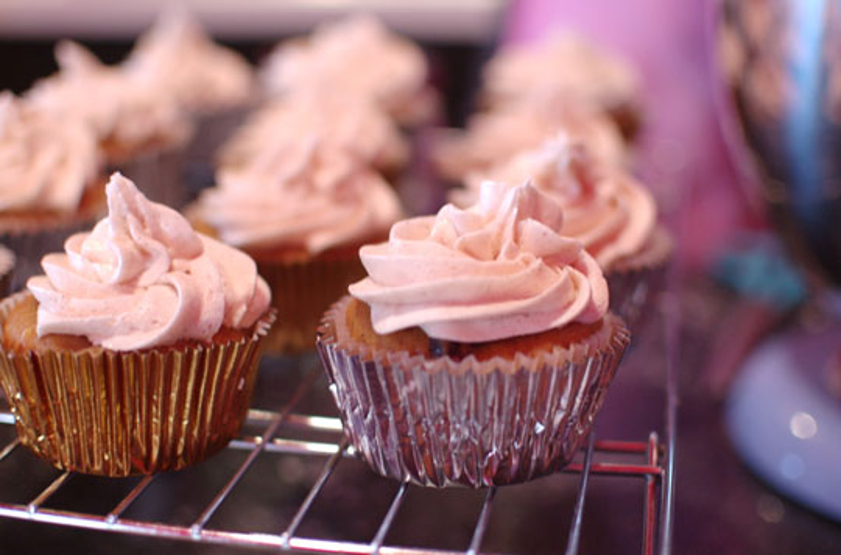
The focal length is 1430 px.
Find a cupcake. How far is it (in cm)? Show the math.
Pixel: (474, 345)
Edges: (371, 466), (564, 239)
Size in pixels = sqrt((564 - 371)^2 + (466 - 239)^2) = 298 px
Real size: about 6.7 cm
Depth = focal length * real size / size in pixels = 1430 * 6.7 / 298 = 32.2 cm
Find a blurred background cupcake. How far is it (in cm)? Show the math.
Pixel: (594, 214)
Edges: (522, 152), (662, 275)
Size in pixels = sqrt((662 - 522)^2 + (275 - 152)^2) = 186 px
Real size: about 5.2 cm
Depth = focal length * real size / size in pixels = 1430 * 5.2 / 186 = 40.0 cm
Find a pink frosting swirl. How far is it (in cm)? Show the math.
Pixel: (482, 272)
Edges: (351, 287), (597, 265)
Size in pixels = sqrt((597 - 351)^2 + (287 - 265)^2) = 247 px
Real size: about 5.6 cm
Depth = focal length * real size / size in pixels = 1430 * 5.6 / 247 = 32.4 cm
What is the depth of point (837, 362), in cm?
47.3
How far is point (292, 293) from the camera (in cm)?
42.0
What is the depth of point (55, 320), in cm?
32.4
